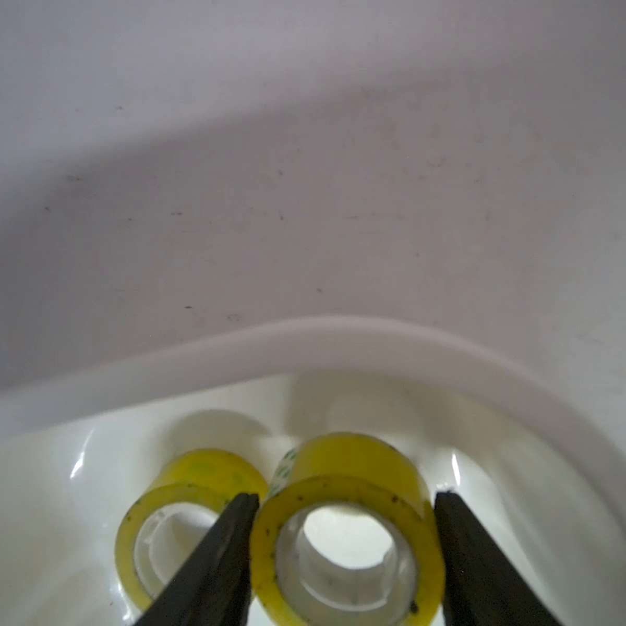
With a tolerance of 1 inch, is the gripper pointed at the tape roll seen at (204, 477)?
no
